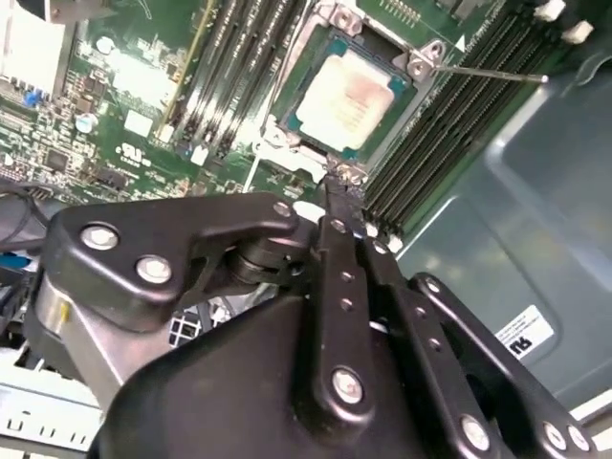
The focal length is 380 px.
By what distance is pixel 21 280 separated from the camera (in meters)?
0.212

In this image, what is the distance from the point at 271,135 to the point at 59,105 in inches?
4.60

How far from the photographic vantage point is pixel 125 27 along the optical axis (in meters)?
0.186

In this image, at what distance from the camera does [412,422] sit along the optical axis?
71 mm

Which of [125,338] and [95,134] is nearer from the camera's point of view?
[125,338]

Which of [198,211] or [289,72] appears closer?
[198,211]

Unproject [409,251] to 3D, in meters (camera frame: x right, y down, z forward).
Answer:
(0.072, 0.016, 0.260)

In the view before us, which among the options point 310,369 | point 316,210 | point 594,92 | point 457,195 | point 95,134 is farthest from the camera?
point 457,195

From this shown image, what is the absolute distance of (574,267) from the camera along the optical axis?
0.508 feet

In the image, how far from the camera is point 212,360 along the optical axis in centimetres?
6.2

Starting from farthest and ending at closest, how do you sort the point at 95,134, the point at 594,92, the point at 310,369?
the point at 95,134, the point at 594,92, the point at 310,369

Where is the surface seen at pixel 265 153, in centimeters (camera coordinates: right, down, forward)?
(-2.2, -4.2, 21.5)

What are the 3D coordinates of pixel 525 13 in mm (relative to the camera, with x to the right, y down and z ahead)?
(107, -103, 181)

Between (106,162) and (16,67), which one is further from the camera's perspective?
(106,162)

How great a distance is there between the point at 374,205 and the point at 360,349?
0.184 m

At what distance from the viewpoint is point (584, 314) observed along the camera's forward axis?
14.4cm

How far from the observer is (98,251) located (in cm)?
6.6

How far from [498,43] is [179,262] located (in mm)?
203

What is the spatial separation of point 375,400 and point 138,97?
7.98 inches

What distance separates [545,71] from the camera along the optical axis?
20.5 cm

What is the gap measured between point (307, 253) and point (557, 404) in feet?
0.238

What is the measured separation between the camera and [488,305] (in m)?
0.185

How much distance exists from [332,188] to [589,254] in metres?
0.108
